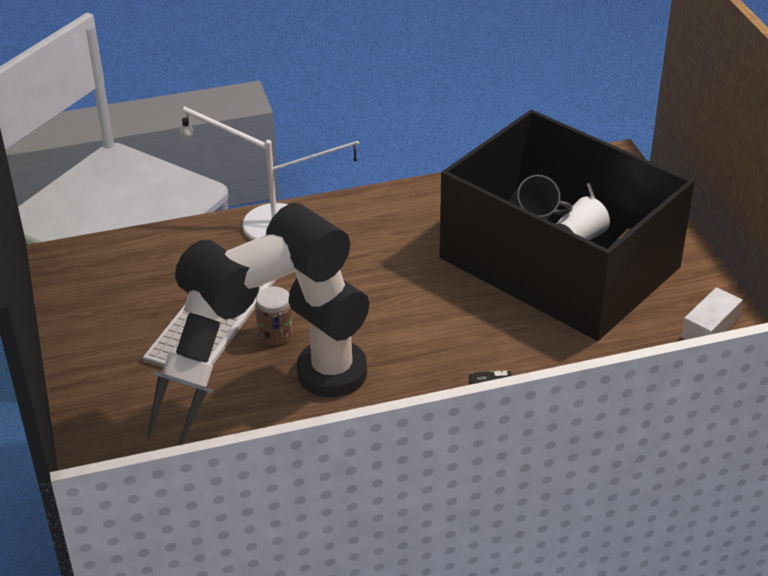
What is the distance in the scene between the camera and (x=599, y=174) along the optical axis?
2.902m

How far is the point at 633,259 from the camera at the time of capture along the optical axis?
268.3 centimetres

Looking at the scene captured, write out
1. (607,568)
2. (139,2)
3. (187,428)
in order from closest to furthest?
1. (187,428)
2. (607,568)
3. (139,2)

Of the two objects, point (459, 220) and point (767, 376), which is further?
point (459, 220)

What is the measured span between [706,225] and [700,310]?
43.8cm

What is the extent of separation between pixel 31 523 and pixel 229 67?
210.1 cm

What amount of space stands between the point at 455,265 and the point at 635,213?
0.387 m

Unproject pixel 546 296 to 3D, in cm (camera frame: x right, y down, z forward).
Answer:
(32.1, 1.7, 275.8)

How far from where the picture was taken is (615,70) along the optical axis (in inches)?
192.54

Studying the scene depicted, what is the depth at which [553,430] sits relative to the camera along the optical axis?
245.2 centimetres

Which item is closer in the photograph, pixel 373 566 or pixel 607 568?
pixel 373 566

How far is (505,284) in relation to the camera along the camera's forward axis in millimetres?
2824

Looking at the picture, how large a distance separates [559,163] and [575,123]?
171.7 cm

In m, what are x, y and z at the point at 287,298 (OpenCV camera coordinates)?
(-0.185, 0.019, 2.679)

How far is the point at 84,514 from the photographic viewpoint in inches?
89.01

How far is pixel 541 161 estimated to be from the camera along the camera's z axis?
9.834 ft

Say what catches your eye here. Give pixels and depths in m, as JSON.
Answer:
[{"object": "bulb", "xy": [186, 129], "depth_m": 2.861}, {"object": "mug", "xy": [540, 196], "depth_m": 2.869}]

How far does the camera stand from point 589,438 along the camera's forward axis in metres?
2.492
